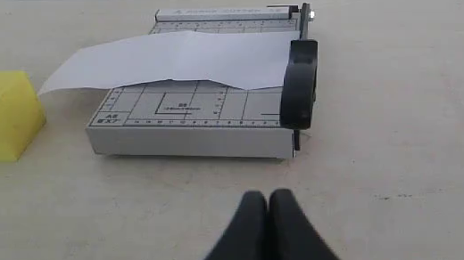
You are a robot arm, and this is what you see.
Prompt: Would the yellow cube near (14, 116) remain out ahead of the end effector after it moves 60cm forward?
Response: no

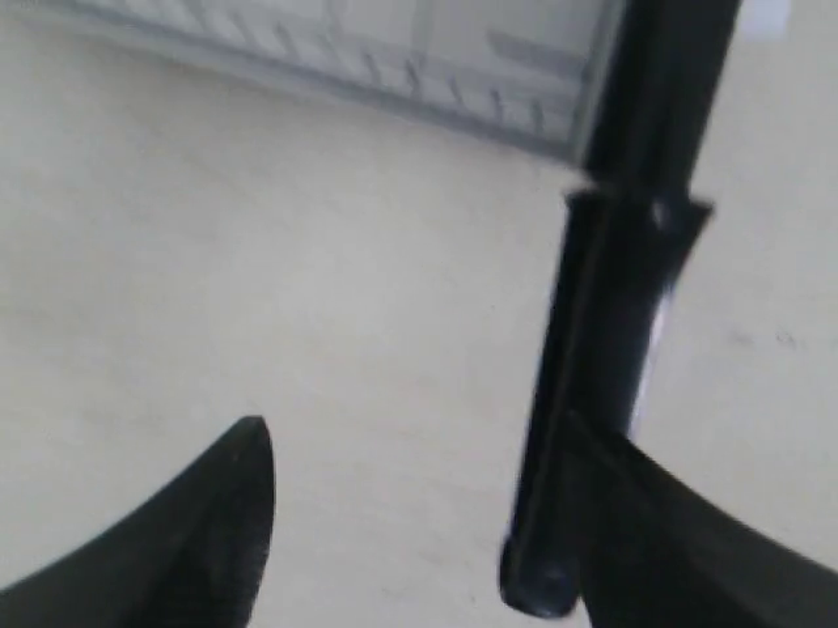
Prompt: Would the grey gridded cutter board near (504, 71) remain out ahead of the end effector after it moves 10cm forward?
Response: no

